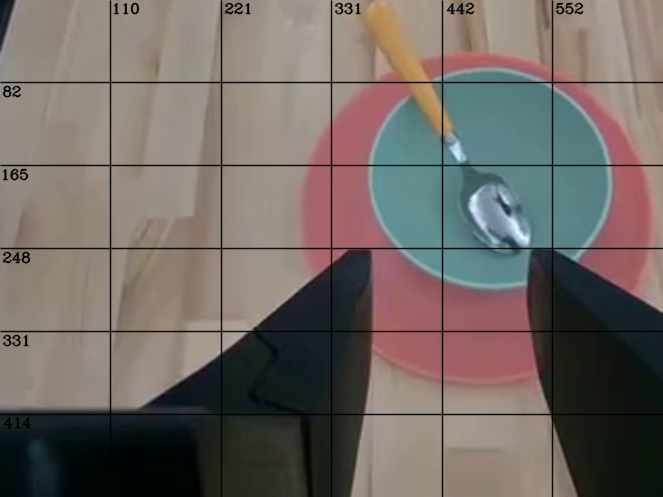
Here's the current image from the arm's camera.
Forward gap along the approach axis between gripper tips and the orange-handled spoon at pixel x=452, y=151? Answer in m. Moving straight along its axis, the tool tip reaches the level of the orange-handled spoon at pixel x=452, y=151 after 0.325 meters.
